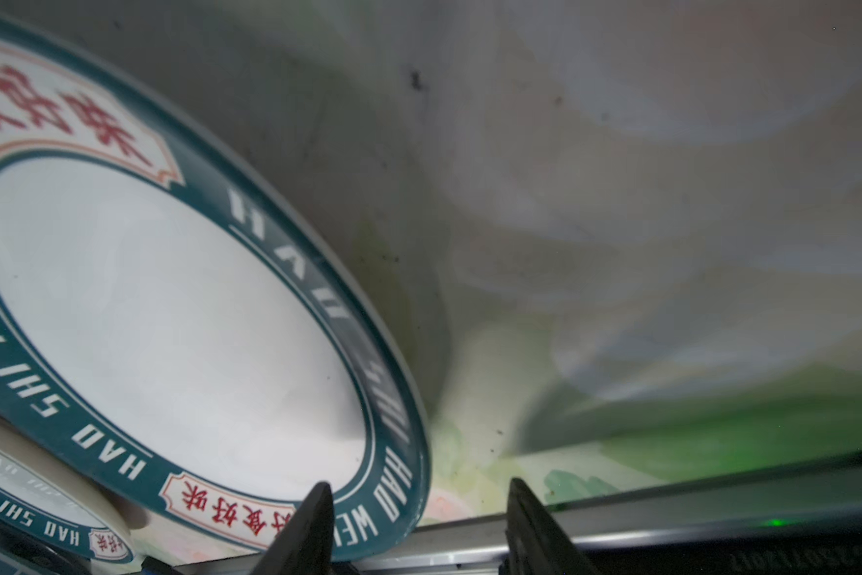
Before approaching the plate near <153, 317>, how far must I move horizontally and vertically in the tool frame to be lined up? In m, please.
The gripper should go 0.080 m left and 0.038 m up.

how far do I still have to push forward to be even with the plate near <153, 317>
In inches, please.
Estimated 1.2 in.

